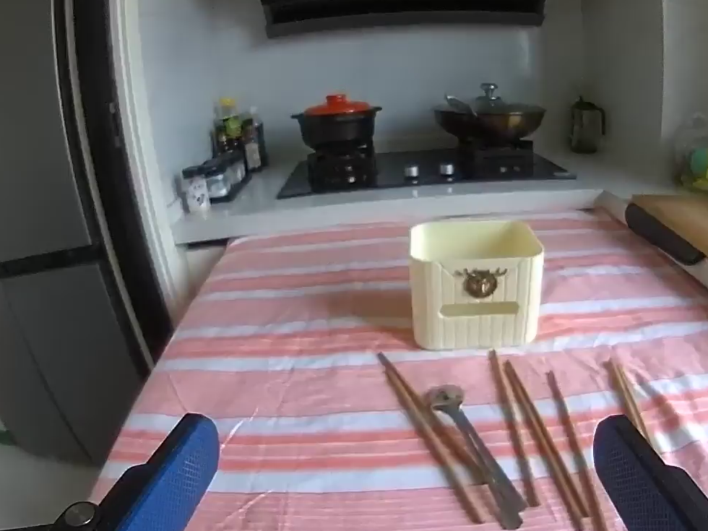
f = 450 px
If this photo were rotated 90 degrees counterclockwise, would the cream utensil box seen at (474, 274) end up nearer the bottom or top?
(A) top (B) bottom
(A) top
Would it be wrong to say the cream utensil box seen at (474, 274) is in the right half of the picture?
(A) yes (B) no
(B) no
